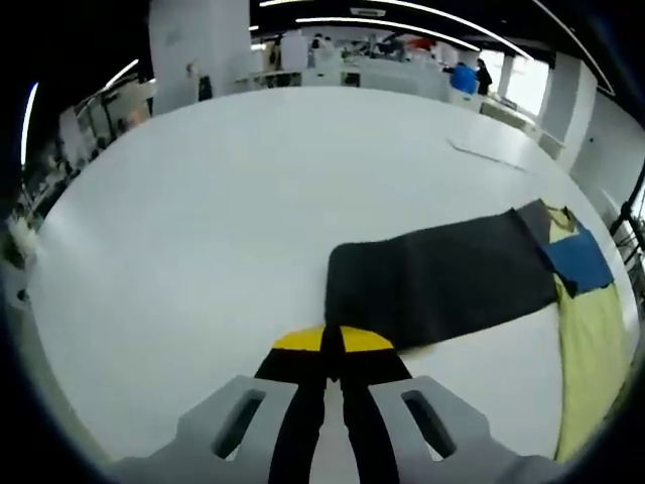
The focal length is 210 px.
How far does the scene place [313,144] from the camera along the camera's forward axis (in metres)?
0.353

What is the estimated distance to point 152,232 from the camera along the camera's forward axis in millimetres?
216

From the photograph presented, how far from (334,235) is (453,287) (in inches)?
4.83

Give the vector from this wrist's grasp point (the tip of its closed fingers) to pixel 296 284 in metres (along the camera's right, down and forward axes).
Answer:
(-0.026, -0.012, 0.050)

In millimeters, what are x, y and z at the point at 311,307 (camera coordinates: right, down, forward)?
(-15, 54, 162)

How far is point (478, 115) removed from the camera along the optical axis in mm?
683

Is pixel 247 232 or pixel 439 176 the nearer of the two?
pixel 247 232

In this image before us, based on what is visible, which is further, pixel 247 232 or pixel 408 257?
pixel 247 232

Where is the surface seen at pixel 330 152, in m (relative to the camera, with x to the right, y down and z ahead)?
(-0.001, -0.139, 0.330)

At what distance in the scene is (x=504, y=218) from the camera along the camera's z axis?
22.1 cm

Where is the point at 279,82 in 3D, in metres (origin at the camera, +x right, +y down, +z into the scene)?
(-0.596, -1.829, 1.973)

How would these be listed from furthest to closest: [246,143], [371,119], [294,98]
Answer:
[294,98] > [371,119] > [246,143]

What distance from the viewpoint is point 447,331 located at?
13.9cm

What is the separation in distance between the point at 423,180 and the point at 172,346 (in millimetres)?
353

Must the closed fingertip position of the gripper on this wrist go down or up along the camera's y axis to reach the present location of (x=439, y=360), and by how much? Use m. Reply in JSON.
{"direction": "down", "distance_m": 0.041}

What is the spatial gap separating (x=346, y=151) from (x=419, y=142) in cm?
16.9

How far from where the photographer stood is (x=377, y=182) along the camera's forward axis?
0.895 ft

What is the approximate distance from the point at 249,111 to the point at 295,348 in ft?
2.292

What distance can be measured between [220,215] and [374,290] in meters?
0.194

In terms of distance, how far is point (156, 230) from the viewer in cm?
21.8

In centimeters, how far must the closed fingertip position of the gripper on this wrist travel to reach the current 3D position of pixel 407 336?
6.4

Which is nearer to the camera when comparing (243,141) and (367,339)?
(367,339)

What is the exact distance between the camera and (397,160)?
12.45 inches

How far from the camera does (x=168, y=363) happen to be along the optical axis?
4.62 inches

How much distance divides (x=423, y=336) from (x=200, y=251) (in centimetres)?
22.3

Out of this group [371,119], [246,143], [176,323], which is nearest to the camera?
[176,323]

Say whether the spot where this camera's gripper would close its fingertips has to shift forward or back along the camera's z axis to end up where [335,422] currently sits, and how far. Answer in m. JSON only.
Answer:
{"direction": "back", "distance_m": 0.022}
